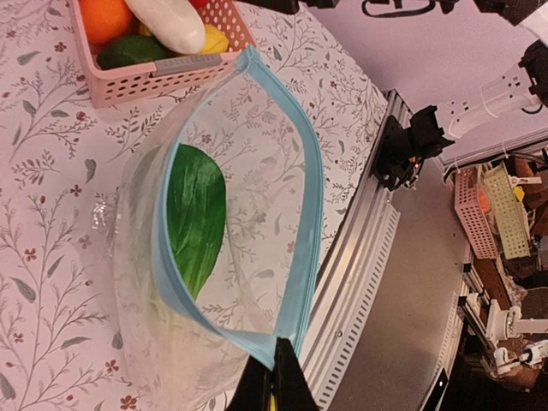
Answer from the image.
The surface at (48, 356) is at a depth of 20 centimetres.
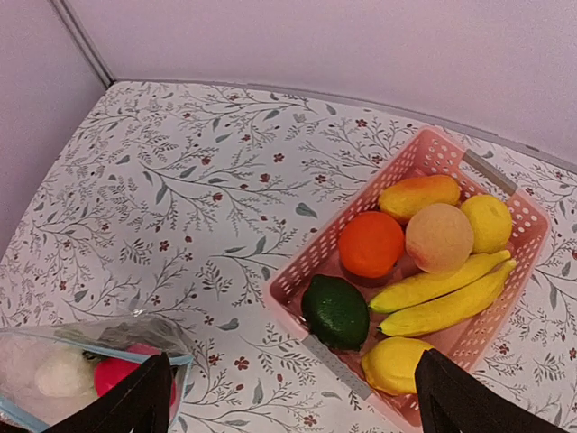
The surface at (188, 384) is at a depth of 32 centimetres.
